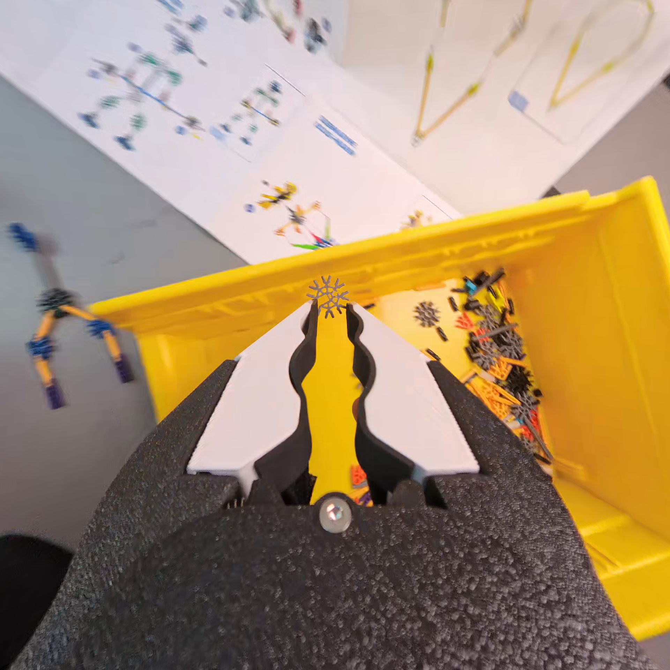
When the surface at (x=24, y=581) and the surface at (x=613, y=227) are compared by camera distance, the farther is the surface at (x=24, y=581).
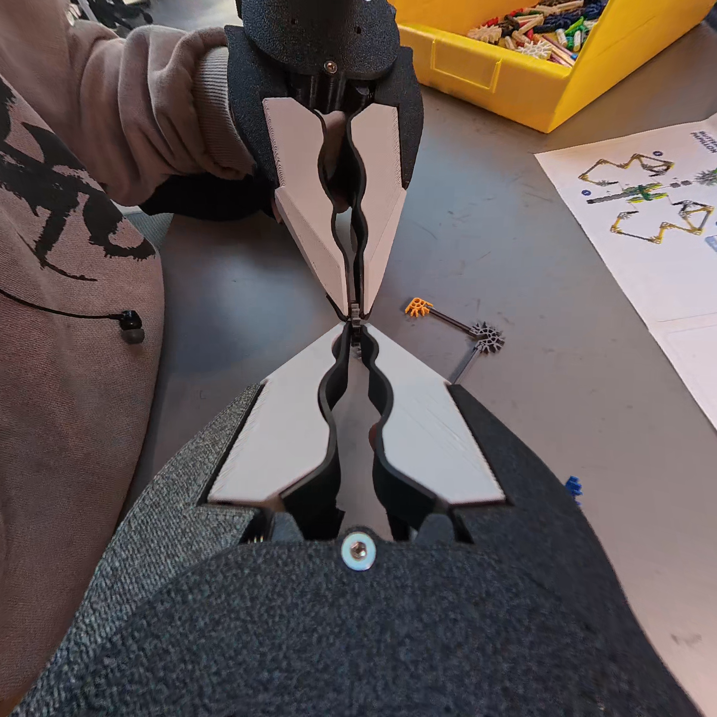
When the surface at (x=370, y=122) and the surface at (x=633, y=7) are compared by camera distance, the farther is the surface at (x=633, y=7).
